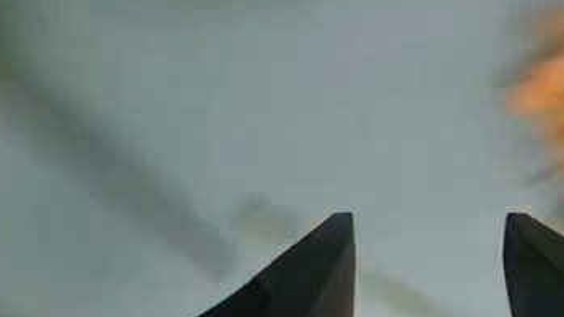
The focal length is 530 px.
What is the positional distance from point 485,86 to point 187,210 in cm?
13.4

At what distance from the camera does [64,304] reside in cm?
25.9

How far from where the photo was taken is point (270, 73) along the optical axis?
199mm

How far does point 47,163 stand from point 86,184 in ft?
0.052

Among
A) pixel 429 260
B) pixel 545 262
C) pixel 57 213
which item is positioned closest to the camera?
pixel 545 262

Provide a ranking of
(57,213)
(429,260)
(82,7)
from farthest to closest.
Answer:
1. (429,260)
2. (57,213)
3. (82,7)

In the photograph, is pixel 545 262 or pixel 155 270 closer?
pixel 545 262

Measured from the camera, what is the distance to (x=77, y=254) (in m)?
0.244

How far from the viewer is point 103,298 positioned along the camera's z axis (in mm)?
260

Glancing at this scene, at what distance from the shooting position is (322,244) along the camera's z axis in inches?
3.55

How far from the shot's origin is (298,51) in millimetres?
194

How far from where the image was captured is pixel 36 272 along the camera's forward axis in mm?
247

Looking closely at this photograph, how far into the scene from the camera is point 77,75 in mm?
198

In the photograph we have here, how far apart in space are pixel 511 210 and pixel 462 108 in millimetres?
67

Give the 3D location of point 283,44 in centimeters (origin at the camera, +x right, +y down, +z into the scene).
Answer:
(0.1, -4.1, 19.3)

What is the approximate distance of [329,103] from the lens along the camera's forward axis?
207mm

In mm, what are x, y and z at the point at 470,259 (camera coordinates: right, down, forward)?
(97, 52, 260)

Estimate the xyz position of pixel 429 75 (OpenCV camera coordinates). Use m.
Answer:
(0.058, -0.033, 0.200)

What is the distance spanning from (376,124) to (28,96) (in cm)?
12.6

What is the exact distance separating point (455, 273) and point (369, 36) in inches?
5.61

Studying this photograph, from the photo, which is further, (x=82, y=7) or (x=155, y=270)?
(x=155, y=270)

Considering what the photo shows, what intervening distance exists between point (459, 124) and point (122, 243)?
0.499 feet

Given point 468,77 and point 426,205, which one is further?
point 426,205
